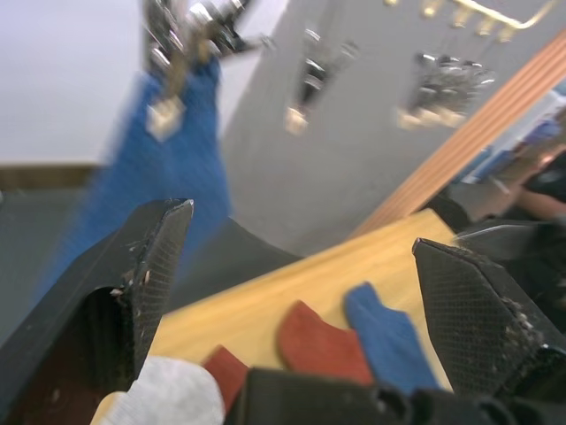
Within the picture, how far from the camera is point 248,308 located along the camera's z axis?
1.131 ft

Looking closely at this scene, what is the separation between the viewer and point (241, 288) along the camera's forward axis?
36.1 cm

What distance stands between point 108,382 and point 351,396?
4.9cm

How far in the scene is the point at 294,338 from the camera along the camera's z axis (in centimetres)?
33.8

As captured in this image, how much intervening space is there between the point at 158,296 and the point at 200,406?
0.224m

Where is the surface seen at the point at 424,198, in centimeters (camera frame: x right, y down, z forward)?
(25.9, -2.4, 63.5)

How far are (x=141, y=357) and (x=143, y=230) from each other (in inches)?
0.98

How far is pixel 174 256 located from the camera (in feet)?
0.275

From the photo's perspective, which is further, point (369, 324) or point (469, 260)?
point (369, 324)

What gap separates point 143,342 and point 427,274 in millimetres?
73

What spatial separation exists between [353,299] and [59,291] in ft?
1.231

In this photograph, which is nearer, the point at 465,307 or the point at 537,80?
the point at 465,307

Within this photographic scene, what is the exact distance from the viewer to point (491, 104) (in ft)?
1.602

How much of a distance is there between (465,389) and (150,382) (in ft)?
0.795

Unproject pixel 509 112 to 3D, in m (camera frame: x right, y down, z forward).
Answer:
(0.318, -0.138, 0.484)

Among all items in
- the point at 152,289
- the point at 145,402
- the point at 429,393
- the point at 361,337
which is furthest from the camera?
the point at 361,337

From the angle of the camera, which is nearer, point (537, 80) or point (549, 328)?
point (549, 328)

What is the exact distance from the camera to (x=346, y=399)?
1.55 inches

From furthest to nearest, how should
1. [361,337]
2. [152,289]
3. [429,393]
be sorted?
1. [361,337]
2. [152,289]
3. [429,393]

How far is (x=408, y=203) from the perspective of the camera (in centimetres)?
64.1

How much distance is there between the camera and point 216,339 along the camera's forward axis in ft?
1.011

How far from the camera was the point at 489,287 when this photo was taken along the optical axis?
2.76 inches

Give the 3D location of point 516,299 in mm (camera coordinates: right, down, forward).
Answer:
(46, 17, 67)
